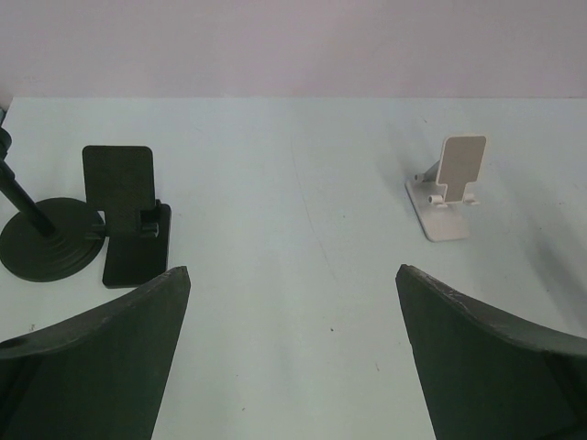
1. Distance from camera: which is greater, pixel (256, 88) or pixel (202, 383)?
pixel (256, 88)
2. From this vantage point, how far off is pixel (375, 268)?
approx. 47.1 cm
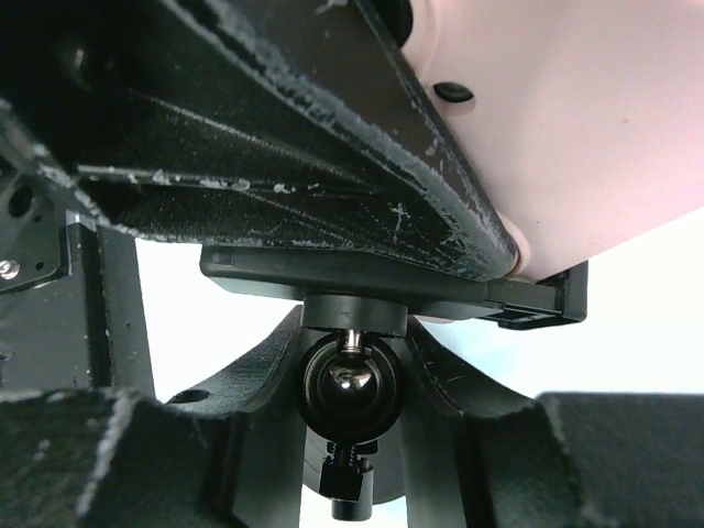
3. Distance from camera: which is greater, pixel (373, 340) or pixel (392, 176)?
pixel (373, 340)
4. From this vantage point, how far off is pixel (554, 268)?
approx. 9.4 cm
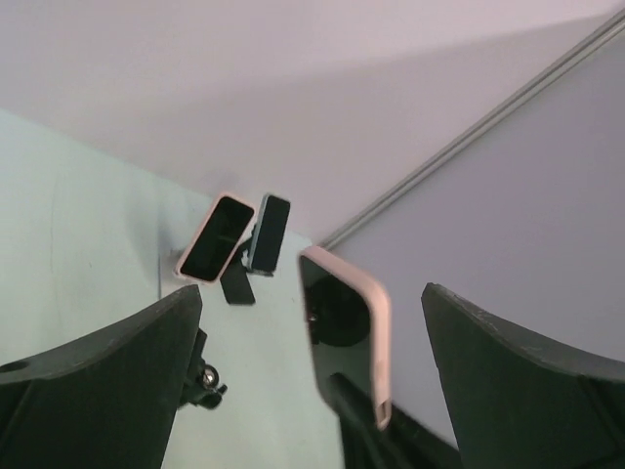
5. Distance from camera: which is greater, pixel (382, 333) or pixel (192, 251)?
pixel (192, 251)
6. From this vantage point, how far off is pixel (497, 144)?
approx. 92.4 cm
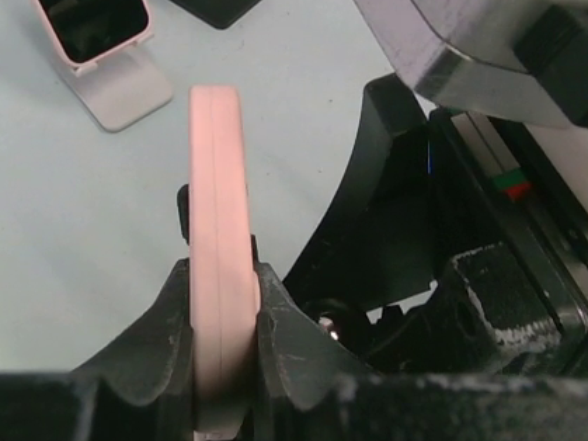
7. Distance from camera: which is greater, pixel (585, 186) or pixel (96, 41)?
pixel (96, 41)
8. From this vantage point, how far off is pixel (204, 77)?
approx. 45.2 cm
